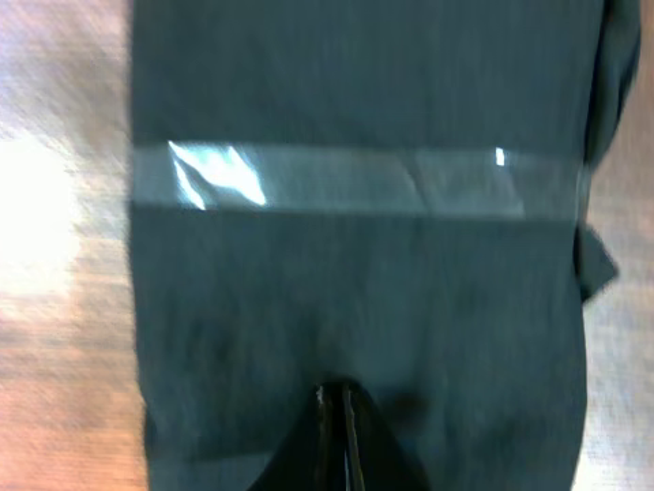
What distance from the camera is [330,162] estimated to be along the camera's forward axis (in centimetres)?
13.8

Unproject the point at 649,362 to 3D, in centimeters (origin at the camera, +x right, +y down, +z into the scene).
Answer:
(11.0, 4.0, 14.4)

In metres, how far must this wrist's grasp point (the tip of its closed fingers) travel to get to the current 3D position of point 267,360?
0.05

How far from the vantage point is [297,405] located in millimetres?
145

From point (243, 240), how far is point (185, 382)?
50mm

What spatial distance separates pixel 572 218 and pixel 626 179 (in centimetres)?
2.2

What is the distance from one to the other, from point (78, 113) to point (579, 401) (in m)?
0.19

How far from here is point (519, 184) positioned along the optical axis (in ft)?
0.44

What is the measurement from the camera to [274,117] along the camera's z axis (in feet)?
0.45

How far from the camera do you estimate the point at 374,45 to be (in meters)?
0.13

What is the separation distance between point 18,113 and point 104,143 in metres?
0.03

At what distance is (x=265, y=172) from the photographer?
13.9 centimetres

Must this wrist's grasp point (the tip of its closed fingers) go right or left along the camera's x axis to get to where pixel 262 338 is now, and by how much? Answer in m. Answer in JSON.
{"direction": "left", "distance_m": 0.025}

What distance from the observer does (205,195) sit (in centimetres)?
14.1

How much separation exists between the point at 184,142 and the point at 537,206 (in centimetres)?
11.2

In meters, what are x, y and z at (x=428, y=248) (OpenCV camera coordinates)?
(0.032, 0.001, 0.139)

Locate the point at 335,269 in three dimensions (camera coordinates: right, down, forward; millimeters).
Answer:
(3, 8, 141)

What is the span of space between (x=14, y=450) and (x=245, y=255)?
0.363ft

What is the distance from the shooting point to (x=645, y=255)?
13.9 centimetres

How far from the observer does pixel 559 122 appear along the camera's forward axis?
132mm

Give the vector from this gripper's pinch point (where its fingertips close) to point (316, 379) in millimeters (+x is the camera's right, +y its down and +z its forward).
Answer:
(-7, 9, 49)

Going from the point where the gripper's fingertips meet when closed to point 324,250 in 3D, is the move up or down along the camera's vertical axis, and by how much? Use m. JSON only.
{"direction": "up", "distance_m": 0.033}
